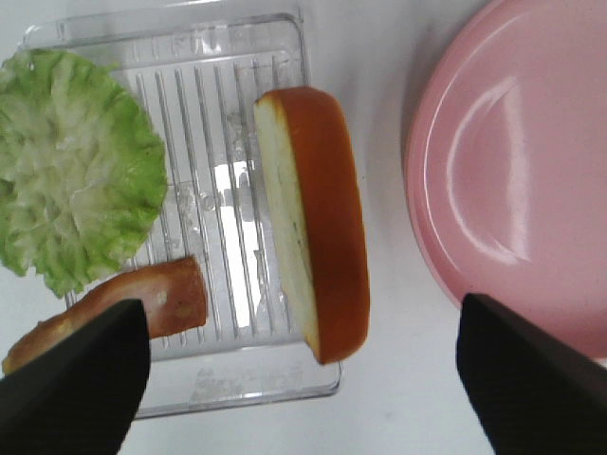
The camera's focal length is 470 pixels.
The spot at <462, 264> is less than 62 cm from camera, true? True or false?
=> true
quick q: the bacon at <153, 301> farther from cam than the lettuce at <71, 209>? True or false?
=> true
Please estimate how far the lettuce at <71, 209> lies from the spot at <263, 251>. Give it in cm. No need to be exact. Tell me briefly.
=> The lettuce at <71, 209> and the spot at <263, 251> are 11 cm apart.
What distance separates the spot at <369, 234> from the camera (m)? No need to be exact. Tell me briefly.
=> The range from the camera to the spot at <369, 234> is 0.28 m.
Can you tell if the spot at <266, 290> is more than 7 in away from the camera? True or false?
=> true
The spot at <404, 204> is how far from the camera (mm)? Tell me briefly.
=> The spot at <404, 204> lies at roughly 280 mm from the camera.
